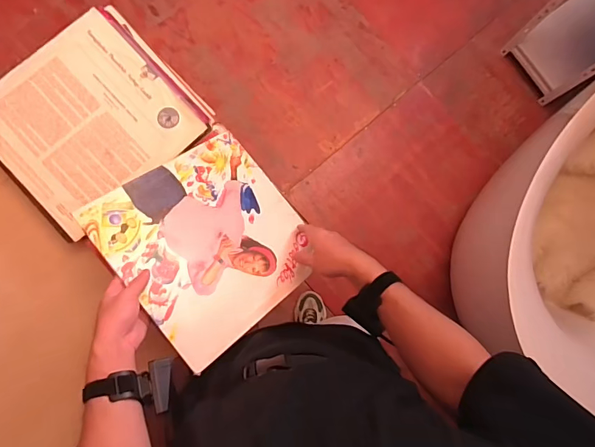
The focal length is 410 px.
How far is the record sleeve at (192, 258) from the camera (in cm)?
70.2
